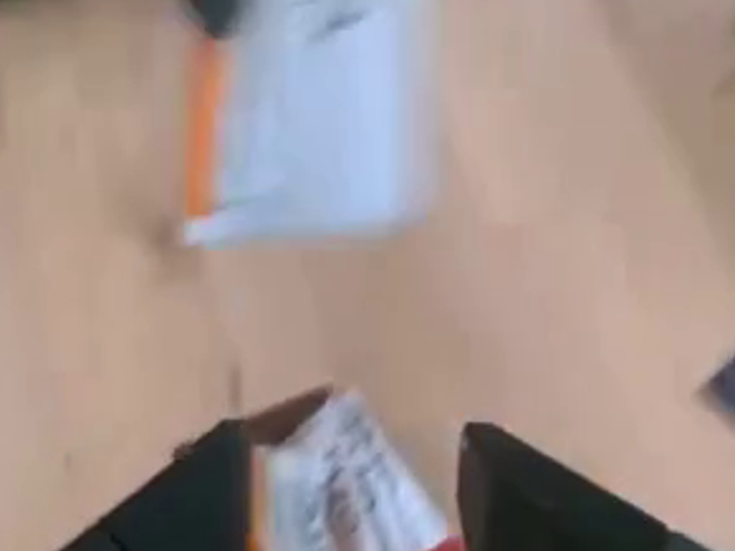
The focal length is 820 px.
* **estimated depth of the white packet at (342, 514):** 0.306m
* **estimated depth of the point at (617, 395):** 0.380m
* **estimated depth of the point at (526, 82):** 0.445m
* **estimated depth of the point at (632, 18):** 0.455m
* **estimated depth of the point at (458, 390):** 0.385m
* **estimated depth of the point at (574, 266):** 0.405m
